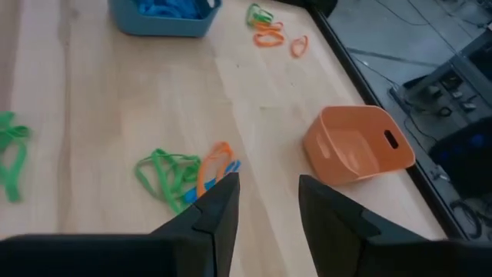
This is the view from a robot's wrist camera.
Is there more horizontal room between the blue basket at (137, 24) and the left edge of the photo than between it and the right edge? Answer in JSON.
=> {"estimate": "no"}
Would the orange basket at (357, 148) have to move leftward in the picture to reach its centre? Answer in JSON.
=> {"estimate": "yes"}
